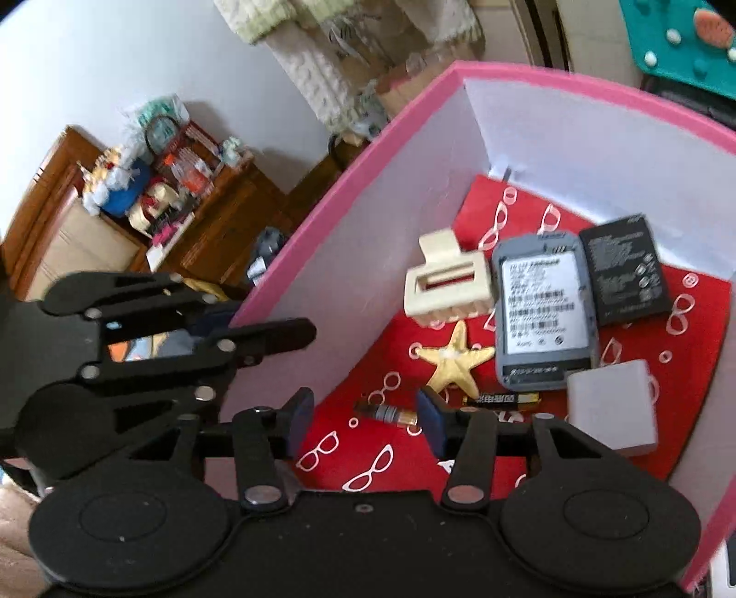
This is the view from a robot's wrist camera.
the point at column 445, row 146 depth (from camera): 7.6 in
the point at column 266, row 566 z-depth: 1.6 in
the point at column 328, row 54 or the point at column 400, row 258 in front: the point at column 400, row 258
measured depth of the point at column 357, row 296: 8.1 in
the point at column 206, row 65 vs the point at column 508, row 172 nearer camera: the point at column 508, row 172
